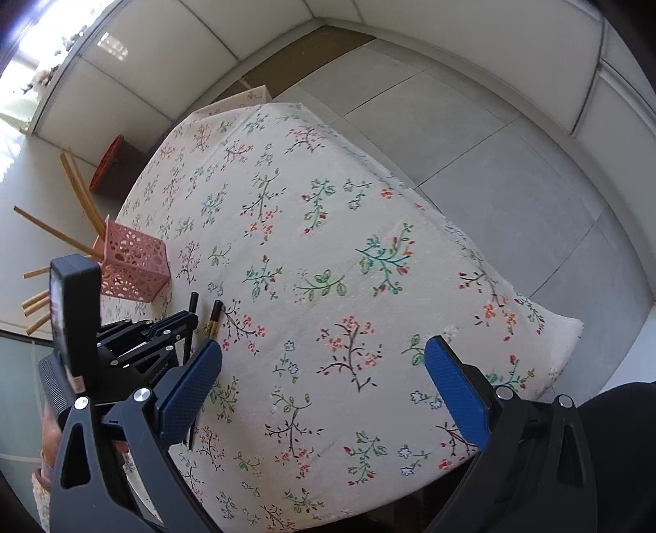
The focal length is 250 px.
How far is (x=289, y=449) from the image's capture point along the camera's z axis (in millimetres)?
178

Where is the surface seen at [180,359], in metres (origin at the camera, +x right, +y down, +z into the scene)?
(-0.170, 0.104, 0.251)

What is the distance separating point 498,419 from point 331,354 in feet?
0.464

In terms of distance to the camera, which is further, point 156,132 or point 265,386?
point 156,132

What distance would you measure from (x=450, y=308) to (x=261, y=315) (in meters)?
0.155

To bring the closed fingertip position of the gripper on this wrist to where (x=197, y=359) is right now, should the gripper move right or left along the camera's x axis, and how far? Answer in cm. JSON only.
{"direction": "left", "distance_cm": 5.4}

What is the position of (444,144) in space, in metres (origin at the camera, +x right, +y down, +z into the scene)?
(0.260, -0.271, 0.450)

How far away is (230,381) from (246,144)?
0.279m

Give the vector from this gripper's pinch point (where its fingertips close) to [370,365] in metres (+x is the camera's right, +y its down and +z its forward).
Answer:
(0.032, 0.031, 0.042)

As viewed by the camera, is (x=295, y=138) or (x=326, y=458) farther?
(x=295, y=138)

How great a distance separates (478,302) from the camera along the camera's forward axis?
15.0 cm

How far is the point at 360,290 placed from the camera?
187 mm

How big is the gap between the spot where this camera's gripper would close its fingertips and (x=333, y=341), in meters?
0.060

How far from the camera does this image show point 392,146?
50.0 cm

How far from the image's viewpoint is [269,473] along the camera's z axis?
0.178m

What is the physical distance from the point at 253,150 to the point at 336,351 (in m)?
0.245

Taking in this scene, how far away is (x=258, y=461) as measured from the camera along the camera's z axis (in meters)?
0.185

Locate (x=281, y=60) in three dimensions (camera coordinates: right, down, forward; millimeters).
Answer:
(-182, -894, 787)

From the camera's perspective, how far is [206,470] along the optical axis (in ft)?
0.671

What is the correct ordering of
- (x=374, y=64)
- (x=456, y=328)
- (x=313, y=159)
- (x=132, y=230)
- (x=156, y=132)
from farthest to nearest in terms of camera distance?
1. (x=156, y=132)
2. (x=374, y=64)
3. (x=132, y=230)
4. (x=313, y=159)
5. (x=456, y=328)

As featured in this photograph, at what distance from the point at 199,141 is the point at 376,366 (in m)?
0.413

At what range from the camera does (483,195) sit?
40.0 centimetres

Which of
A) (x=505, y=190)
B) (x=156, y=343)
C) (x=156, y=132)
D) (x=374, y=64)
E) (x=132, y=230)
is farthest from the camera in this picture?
(x=156, y=132)

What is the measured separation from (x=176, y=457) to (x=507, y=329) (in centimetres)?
39.8

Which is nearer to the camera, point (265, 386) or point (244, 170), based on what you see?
point (265, 386)

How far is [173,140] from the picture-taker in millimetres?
375

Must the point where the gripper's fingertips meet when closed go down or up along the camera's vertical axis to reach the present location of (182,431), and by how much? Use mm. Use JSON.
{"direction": "down", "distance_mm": 21}
